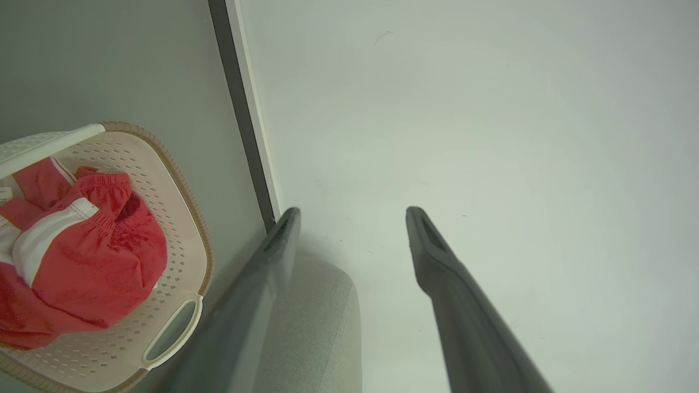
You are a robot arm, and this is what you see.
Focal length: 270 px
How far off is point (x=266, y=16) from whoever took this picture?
Looks like 51 cm.
